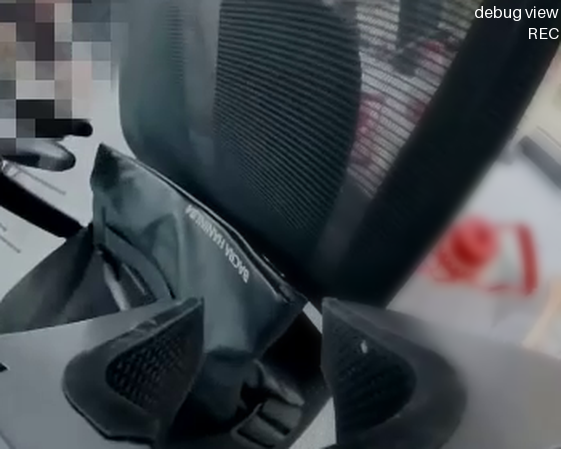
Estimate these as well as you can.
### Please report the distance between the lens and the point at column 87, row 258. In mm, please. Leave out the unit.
360

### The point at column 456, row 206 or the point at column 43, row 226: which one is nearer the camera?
point at column 456, row 206

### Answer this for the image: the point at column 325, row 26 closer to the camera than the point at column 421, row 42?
no

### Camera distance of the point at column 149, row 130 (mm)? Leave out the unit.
287

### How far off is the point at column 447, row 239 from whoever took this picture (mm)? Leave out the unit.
308

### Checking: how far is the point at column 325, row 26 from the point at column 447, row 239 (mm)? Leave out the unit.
317

